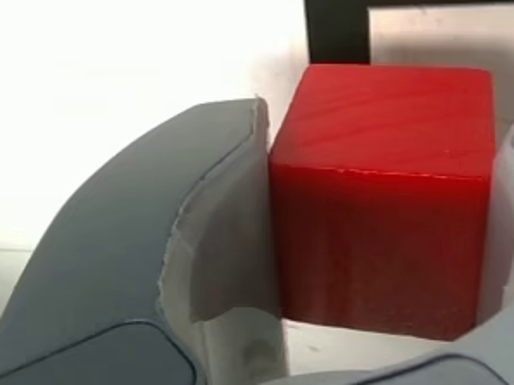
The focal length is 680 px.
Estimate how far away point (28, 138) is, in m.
0.234
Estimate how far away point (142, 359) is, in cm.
7.3
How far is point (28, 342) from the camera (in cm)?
7.7
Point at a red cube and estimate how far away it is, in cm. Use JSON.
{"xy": [395, 118], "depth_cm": 13.0}
